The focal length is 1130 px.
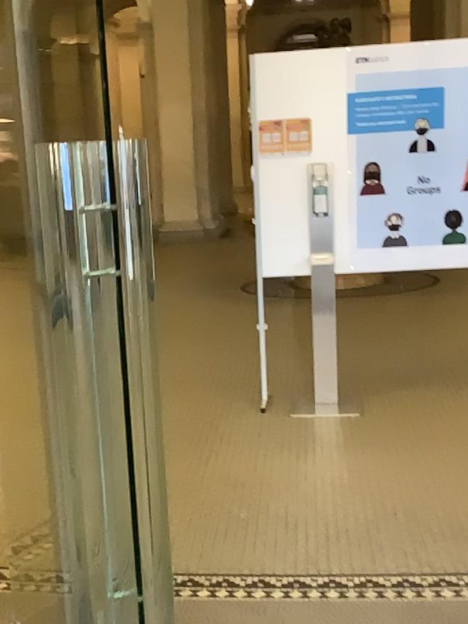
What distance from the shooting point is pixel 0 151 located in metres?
3.21

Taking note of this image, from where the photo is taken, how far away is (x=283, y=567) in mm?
3974

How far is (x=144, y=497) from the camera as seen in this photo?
216cm

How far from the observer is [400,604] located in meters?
3.65

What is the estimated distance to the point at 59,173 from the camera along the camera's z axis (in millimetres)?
2139

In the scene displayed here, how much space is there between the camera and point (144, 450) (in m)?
2.16
